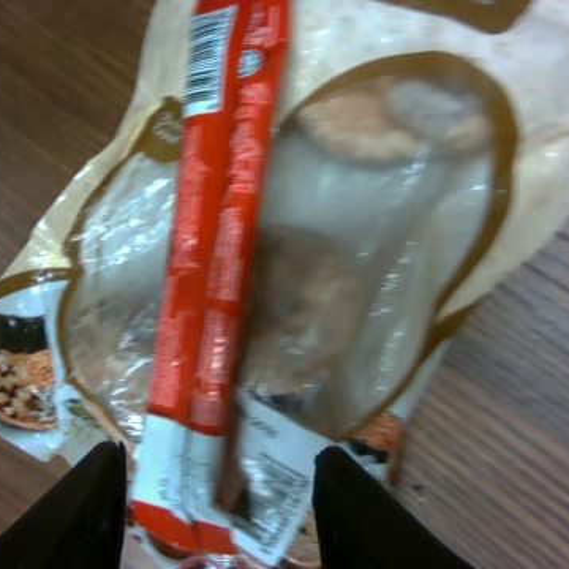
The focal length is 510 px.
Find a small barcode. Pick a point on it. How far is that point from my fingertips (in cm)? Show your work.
Where the fingertips would meet: at (223, 470), depth ≈ 9.5 cm
Small barcode: at (280, 487), depth ≈ 13.4 cm
Ahead = object depth − fingertip depth = 13.4 − 9.5 = 3.9 cm
Right of the fingertips ≈ 1.5 cm
Down from the fingertips ≈ 1.9 cm
Total distance = √(ahead² + right² + down²) = √(3.9² + 1.5² + 1.9²) = 4.6 cm
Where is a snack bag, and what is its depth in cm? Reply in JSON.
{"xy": [462, 105], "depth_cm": 12.4}
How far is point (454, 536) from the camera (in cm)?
14.3
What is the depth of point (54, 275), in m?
0.172
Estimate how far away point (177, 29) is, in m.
0.174
